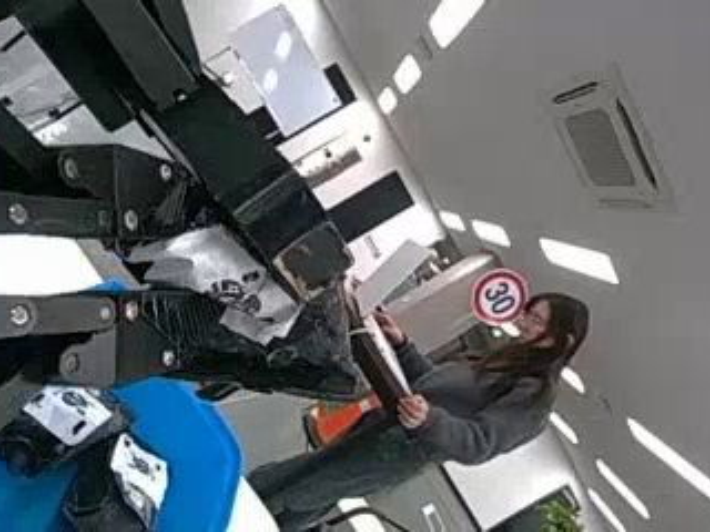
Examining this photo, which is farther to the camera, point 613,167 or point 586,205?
point 586,205

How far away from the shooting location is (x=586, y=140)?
3.08m

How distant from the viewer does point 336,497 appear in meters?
1.39

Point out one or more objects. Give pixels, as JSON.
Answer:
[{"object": "white label", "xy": [234, 287]}]

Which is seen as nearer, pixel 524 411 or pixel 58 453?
pixel 58 453

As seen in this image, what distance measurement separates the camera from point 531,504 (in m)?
7.45

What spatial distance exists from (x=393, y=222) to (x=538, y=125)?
12.863 ft

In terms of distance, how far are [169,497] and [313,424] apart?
3.13 meters

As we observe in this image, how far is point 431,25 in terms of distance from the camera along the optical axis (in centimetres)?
408.0

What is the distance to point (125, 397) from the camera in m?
0.49

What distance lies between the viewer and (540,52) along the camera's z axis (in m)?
3.04

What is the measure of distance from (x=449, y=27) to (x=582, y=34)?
4.881 feet

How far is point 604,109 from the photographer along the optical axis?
2763 millimetres

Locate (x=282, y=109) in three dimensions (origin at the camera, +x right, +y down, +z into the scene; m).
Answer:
(-0.719, -1.572, 4.860)

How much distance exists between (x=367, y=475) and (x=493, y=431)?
15.06 inches

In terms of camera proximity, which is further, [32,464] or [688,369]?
[688,369]

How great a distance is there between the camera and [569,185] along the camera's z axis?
141.09 inches

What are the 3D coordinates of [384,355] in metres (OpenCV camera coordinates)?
(0.078, 0.230, 1.234)
